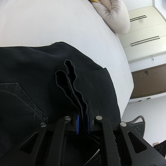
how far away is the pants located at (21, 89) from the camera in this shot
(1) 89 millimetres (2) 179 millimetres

1

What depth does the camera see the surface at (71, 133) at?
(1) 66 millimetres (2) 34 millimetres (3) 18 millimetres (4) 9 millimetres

1

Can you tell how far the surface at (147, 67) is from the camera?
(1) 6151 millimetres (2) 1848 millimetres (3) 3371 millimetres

2

